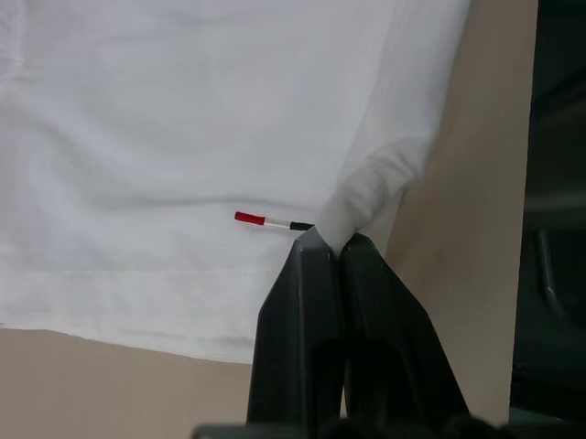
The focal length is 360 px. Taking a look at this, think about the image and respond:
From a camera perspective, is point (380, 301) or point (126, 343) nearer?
point (380, 301)

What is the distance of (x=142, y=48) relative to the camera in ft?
0.552

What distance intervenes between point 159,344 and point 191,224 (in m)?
0.051

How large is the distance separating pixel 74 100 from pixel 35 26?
1.91 inches

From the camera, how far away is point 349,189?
9.4cm

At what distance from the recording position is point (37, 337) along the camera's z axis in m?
0.165

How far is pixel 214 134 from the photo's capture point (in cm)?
15.2

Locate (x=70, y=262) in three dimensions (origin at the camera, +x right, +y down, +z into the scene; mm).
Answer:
(-99, 18, 159)

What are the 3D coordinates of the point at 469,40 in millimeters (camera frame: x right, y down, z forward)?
(61, -64, 125)

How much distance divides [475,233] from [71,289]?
16.4cm

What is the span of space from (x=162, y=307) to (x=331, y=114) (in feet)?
0.329

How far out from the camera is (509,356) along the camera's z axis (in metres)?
0.112

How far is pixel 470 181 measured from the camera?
4.54 inches

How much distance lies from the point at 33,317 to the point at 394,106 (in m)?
0.179

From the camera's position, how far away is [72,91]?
176 mm

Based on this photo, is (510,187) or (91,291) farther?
(91,291)

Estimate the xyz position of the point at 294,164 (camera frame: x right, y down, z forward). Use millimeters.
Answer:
(0, -22, 138)

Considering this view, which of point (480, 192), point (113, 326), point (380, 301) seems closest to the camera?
point (380, 301)

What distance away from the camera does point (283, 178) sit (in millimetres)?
138

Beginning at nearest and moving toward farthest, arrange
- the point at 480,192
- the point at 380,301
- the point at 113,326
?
the point at 380,301 → the point at 480,192 → the point at 113,326

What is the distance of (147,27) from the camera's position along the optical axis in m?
0.167

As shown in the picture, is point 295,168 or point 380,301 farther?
point 295,168

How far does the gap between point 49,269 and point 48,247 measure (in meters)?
0.010
